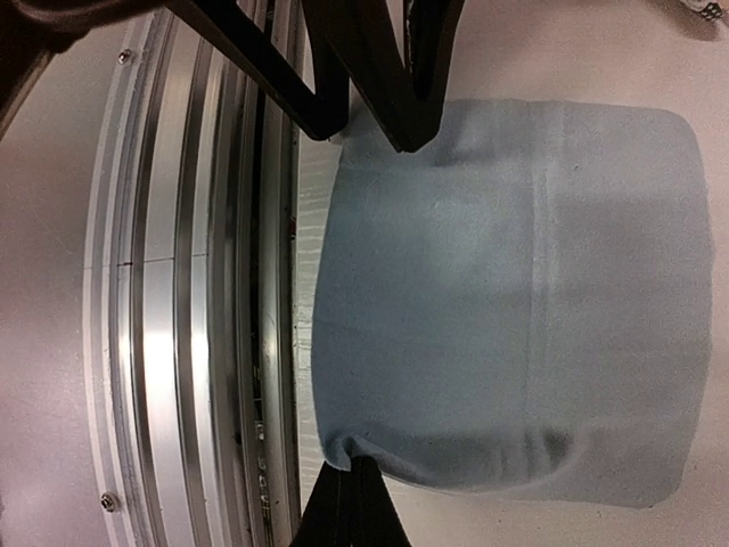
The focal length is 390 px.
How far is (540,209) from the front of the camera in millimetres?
116

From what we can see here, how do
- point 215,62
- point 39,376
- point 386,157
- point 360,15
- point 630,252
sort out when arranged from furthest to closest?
point 39,376, point 215,62, point 386,157, point 630,252, point 360,15

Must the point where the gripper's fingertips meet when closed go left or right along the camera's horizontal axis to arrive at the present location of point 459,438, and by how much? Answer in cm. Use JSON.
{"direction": "right", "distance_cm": 3.4}

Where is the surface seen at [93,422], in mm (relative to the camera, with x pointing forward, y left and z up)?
(158, 133, -75)

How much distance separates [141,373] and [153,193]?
8.0cm

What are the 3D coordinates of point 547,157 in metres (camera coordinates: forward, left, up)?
(0.117, -0.064, 0.039)

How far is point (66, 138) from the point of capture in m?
0.194

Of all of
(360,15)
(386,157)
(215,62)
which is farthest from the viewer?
(215,62)

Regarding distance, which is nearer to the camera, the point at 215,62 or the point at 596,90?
the point at 596,90

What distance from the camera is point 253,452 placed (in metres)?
0.145

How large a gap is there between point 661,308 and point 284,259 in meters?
0.135

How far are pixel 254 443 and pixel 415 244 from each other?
0.330 feet

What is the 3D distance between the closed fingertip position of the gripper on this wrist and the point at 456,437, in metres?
0.041

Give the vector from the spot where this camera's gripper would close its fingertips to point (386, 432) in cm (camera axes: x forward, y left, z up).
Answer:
(3.2, -1.1, -0.1)

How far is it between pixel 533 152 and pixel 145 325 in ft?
0.549

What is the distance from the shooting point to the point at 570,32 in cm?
11.6

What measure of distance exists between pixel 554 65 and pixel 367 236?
9.5 cm

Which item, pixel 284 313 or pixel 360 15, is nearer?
pixel 360 15

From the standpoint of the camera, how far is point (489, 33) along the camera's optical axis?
0.127m

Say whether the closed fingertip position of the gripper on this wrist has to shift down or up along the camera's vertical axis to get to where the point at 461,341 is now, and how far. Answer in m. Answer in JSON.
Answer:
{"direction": "up", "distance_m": 0.031}

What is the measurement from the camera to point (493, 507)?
0.111m

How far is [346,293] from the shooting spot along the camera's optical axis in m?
0.135

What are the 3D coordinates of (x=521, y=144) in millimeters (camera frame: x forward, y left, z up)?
(120, -56, 44)

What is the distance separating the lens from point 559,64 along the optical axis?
0.117 meters

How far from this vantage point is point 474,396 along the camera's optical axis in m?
0.118

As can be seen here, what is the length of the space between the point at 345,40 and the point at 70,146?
0.213 meters

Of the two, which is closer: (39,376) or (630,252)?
(630,252)
